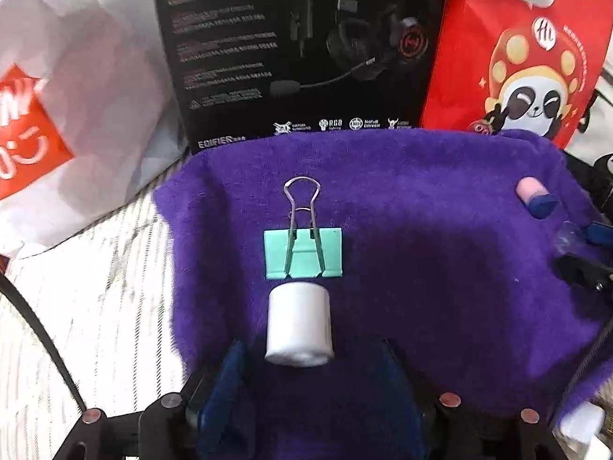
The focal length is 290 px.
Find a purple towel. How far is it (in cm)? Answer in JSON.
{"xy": [432, 283], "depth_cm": 15.8}
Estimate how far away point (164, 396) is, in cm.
7.5
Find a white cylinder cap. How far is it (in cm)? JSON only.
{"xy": [299, 325], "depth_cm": 11.9}
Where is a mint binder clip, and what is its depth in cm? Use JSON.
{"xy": [303, 252], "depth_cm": 15.3}
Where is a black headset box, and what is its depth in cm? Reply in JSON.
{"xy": [301, 39], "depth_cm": 15.3}
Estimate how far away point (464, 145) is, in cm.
19.4
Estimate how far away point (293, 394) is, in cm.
12.7
